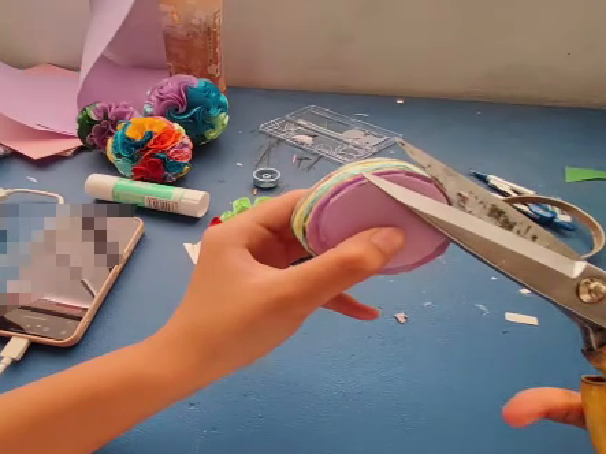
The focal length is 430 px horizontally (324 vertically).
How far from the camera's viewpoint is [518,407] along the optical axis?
188mm

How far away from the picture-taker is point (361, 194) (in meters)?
0.160

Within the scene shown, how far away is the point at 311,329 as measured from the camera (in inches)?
11.77

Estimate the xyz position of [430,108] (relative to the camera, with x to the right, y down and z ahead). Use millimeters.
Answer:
(138, -178, 582)

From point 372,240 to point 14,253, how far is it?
31.2 cm

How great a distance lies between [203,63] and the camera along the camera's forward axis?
0.485 metres

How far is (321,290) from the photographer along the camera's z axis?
15.3 centimetres

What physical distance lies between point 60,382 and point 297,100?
51.8 centimetres

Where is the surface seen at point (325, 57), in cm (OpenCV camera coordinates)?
(1.9, -27.8, 60.7)

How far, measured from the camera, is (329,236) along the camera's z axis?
164 millimetres

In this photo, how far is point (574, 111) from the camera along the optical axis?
0.602 meters

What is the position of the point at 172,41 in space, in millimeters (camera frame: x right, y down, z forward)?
(-138, -250, 461)

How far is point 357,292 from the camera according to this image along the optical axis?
331mm

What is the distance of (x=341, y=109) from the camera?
56.2 centimetres
